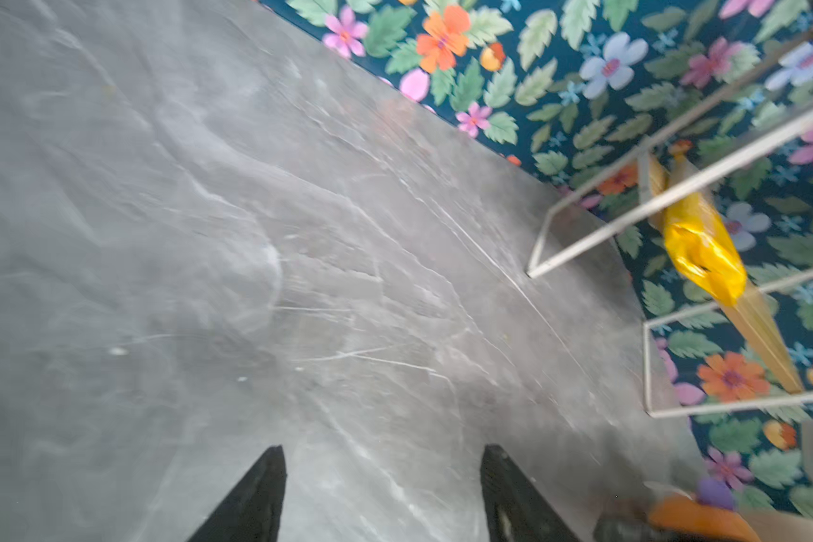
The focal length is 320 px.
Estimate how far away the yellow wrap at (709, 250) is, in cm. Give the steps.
Real span ≈ 6.1 cm
Opposite edges: (676, 267), (731, 240)
Span in the image = √((731 − 676)² + (267 − 240)²) = 61 px
Distance = focal length × real span ÷ span in the image = 320 × 6.1 ÷ 61 = 32.0 cm
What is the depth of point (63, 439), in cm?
16.1
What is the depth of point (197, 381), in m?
0.20
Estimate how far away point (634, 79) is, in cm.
51.3
